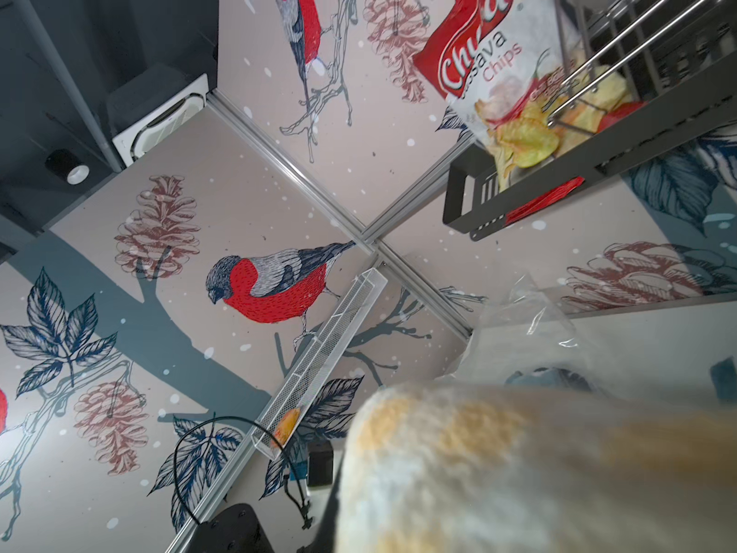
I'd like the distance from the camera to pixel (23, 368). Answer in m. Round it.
approximately 0.57 metres
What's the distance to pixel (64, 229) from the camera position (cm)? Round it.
approximately 63 centimetres
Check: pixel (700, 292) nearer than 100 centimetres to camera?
yes
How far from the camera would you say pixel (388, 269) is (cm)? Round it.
approximately 93 centimetres
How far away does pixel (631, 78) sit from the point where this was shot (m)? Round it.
approximately 0.30 metres
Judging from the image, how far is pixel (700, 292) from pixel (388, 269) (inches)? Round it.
approximately 25 inches
